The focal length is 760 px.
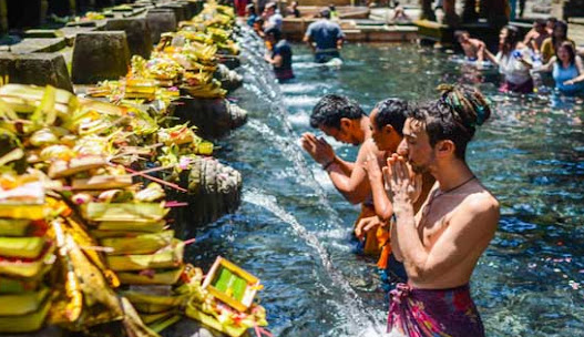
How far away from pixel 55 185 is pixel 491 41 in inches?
898

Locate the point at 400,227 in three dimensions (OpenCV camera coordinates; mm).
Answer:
(526, 287, 3671)

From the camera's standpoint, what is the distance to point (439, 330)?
379 centimetres

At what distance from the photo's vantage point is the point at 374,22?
1155 inches

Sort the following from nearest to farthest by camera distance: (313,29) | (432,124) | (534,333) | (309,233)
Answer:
(432,124) < (534,333) < (309,233) < (313,29)

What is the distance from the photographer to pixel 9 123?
3158 mm

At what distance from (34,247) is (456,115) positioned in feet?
6.62

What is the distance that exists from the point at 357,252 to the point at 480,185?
8.50 ft

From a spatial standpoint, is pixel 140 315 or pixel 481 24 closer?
pixel 140 315

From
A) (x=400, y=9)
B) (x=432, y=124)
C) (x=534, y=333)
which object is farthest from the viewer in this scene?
(x=400, y=9)

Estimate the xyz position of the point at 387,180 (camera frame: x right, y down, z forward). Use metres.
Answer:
(0.48, 0.06, 3.80)

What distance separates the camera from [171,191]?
16.7ft

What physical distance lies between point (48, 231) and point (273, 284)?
3.08 m

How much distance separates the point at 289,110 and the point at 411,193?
34.3 feet

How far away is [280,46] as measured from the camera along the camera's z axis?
1629 cm

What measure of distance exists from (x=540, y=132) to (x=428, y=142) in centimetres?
864

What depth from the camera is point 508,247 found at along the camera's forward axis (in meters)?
6.83

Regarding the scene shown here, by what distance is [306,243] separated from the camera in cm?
648

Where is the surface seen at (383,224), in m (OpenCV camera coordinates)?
(0.63, 0.38, 5.20)

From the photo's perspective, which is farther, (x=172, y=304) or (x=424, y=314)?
(x=424, y=314)

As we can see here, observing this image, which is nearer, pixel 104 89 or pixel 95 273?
pixel 95 273

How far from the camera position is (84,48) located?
6.44 metres

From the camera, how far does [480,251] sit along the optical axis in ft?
11.9
